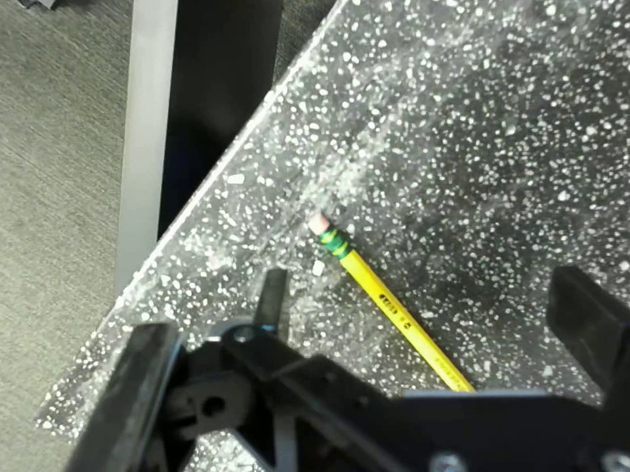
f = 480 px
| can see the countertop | yep |
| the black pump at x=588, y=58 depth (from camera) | can't see any black pump |
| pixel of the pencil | x=393, y=307 |
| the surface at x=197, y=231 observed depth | 0.190 metres |
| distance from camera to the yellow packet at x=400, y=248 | not in frame |
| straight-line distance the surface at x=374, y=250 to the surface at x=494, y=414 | 0.104 metres |
